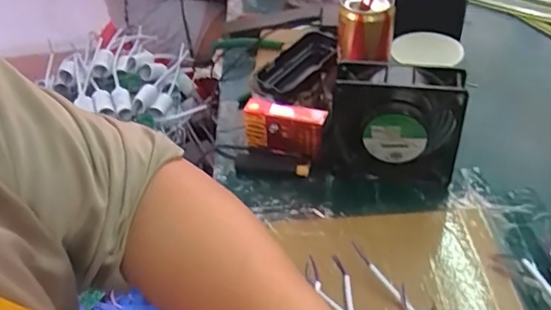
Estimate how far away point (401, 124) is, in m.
0.51
